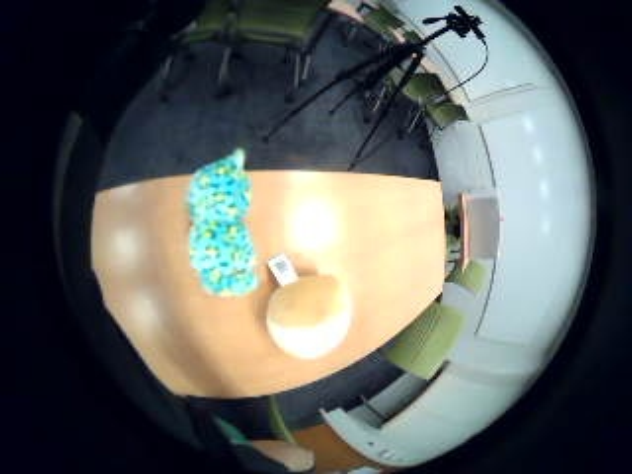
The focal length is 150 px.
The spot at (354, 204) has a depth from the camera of 28.0 centimetres.
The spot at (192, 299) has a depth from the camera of 15.9 centimetres.
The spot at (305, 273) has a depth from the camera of 24.1 centimetres.
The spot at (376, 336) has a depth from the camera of 32.4 centimetres.
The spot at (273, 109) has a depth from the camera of 88.2 centimetres.
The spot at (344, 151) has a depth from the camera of 114.1 centimetres.
